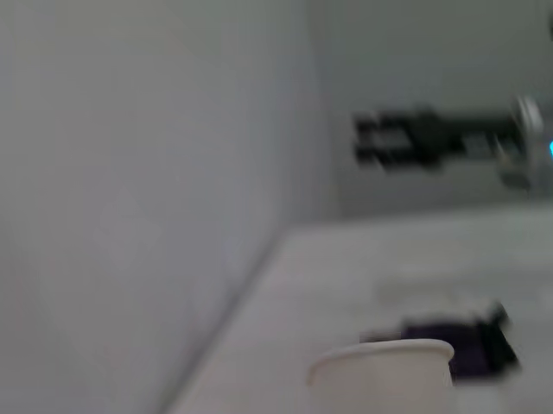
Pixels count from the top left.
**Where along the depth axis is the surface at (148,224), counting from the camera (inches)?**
20.6

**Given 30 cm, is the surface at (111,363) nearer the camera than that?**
No

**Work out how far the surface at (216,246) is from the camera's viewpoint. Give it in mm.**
664

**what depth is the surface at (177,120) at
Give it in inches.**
23.1

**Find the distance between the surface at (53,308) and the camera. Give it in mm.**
397

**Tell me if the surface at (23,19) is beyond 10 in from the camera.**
Yes

